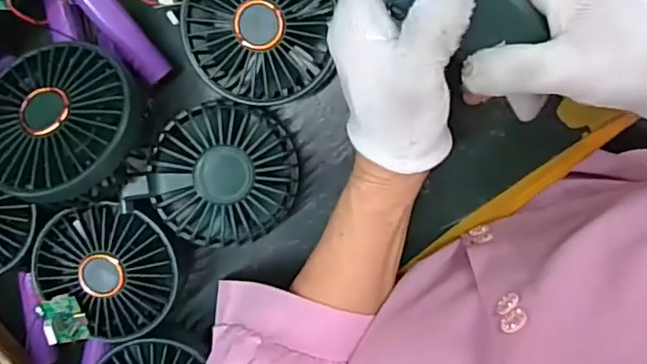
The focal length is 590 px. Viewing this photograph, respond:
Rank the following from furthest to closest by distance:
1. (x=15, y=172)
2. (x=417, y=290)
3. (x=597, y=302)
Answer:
(x=417, y=290) > (x=15, y=172) > (x=597, y=302)

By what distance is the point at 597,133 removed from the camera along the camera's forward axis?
0.362m

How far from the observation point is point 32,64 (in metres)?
0.321

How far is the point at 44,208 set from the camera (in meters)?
0.352

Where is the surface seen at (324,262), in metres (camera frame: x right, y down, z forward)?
(0.001, 0.046, 0.333)

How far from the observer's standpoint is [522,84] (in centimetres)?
28.7

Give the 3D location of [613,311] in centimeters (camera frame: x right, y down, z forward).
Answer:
(12.6, 5.6, 25.1)

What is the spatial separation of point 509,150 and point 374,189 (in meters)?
0.109

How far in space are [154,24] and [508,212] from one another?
25.0 cm

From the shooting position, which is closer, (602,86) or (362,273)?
(602,86)

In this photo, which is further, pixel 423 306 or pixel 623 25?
pixel 423 306

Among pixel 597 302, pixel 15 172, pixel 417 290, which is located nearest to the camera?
pixel 597 302

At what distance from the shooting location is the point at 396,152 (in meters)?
0.295

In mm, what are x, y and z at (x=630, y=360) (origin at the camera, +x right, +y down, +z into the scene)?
(125, 72, 235)

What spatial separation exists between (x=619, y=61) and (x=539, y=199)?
0.419 ft

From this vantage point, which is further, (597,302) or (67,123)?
(67,123)

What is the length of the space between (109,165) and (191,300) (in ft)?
0.454

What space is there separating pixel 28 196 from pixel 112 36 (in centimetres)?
10.2

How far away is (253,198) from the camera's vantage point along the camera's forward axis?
33.5 centimetres

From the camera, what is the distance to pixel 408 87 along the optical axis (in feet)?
0.881

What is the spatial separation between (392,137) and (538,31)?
9.2cm

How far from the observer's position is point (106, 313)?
36.1cm

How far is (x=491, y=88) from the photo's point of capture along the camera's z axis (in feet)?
0.951
